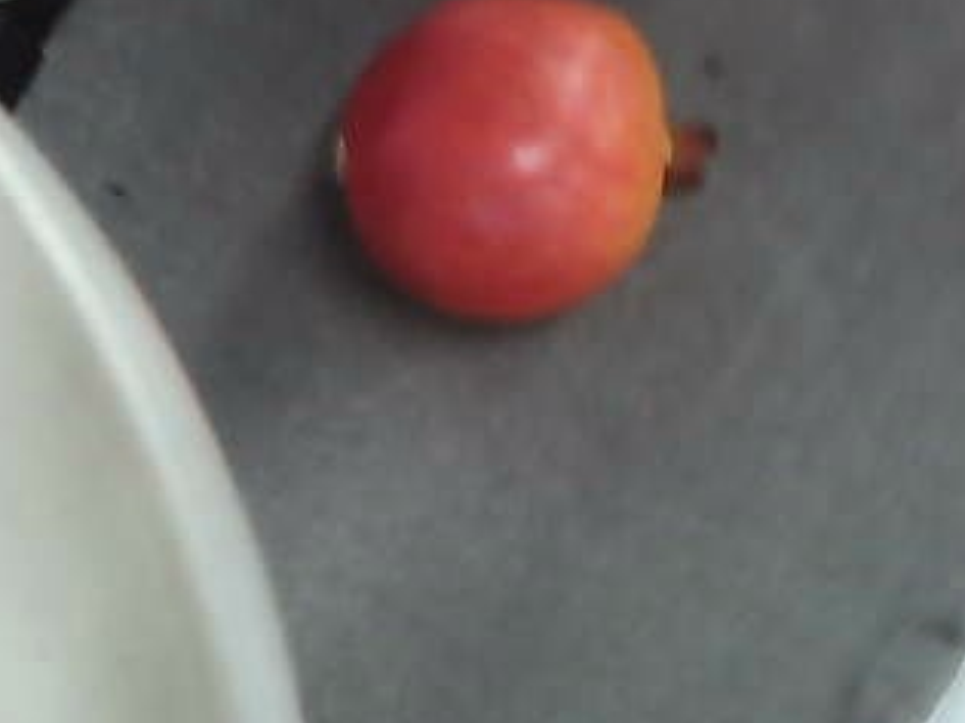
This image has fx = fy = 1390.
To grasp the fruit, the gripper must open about 8 cm.
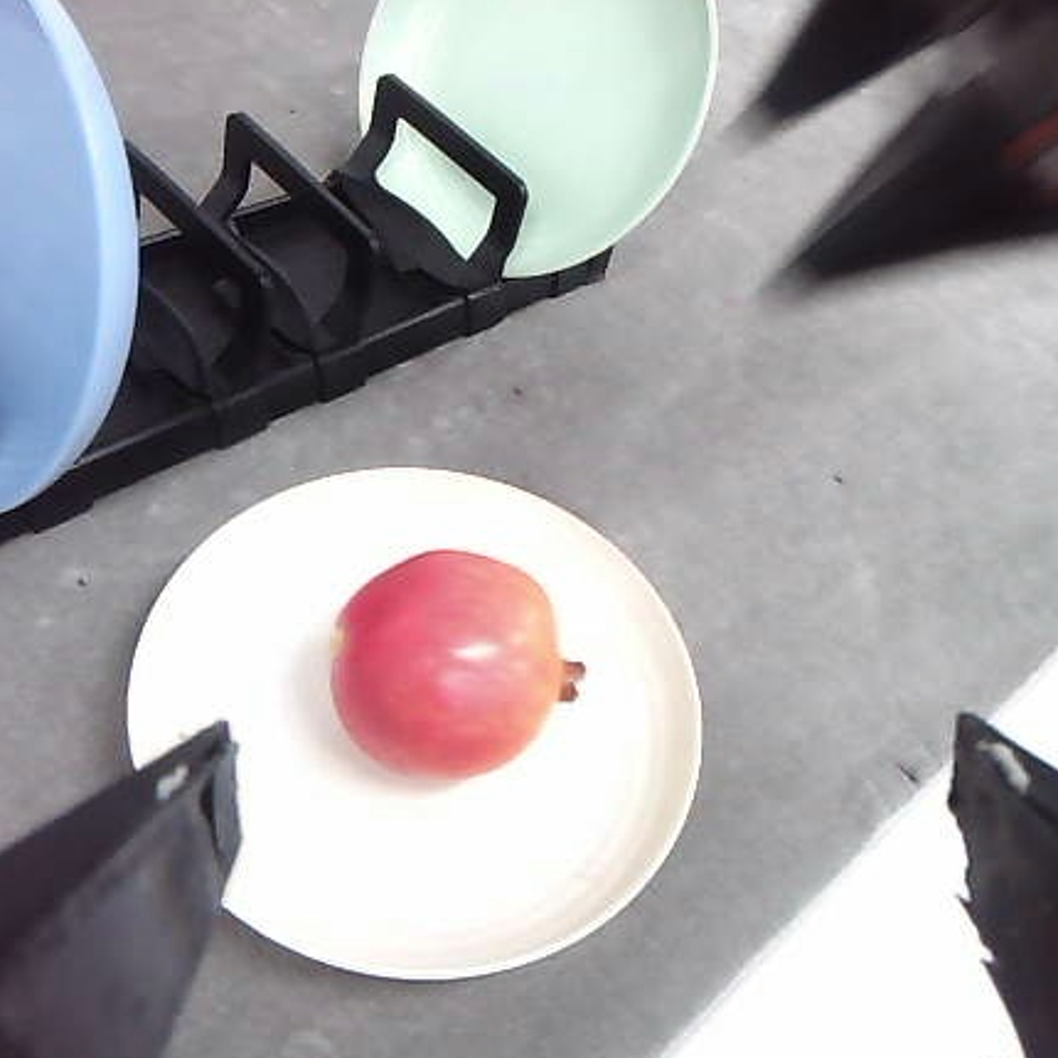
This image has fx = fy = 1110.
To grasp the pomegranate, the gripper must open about 8 cm.
